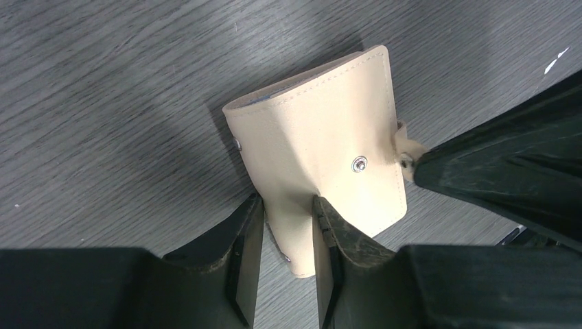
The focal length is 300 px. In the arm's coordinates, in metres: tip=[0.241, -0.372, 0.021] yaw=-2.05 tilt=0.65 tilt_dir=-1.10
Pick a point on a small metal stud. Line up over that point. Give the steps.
Small metal stud: at (360, 161)
Spot straight below the gripper: (284, 201)
Offset right in the image ≈ 0.035 m
Offset up in the image ≈ 0.021 m
Image right, in the arm's axes = (cos(yaw), sin(yaw)) = (cos(-2.05), sin(-2.05)) = (-0.461, -0.887)
Image up, in the arm's axes = (-sin(yaw), cos(yaw)) = (0.887, -0.461)
Move = offset right × image right + offset up × image up = 0.035 × (-0.461, -0.887) + 0.021 × (0.887, -0.461) = (0.002, -0.041) m
New position = tip + move = (0.241, -0.372) + (0.002, -0.041) = (0.243, -0.413) m
Distance to move = √(0.002² + (-0.041)²) = 0.041 m
Lined up to begin with (within 0.02 m)? 0.041 ≥ 0.02, so no
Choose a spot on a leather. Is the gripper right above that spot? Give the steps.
Leather: at (316, 120)
Spot straight below the gripper: (284, 201)
Offset right in the image ≈ 0.008 m
Offset up in the image ≈ 0.044 m
Image right, in the arm's axes = (cos(yaw), sin(yaw)) = (cos(-2.05), sin(-2.05)) = (-0.461, -0.887)
Image up, in the arm's axes = (-sin(yaw), cos(yaw)) = (0.887, -0.461)
Move = offset right × image right + offset up × image up = 0.008 × (-0.461, -0.887) + 0.044 × (0.887, -0.461) = (0.035, -0.027) m
New position = tip + move = (0.241, -0.372) + (0.035, -0.027) = (0.276, -0.399) m
Distance to move = √(0.035² + (-0.027)²) = 0.044 m
Lined up (within 0.02 m)? 0.044 ≥ 0.02, so no
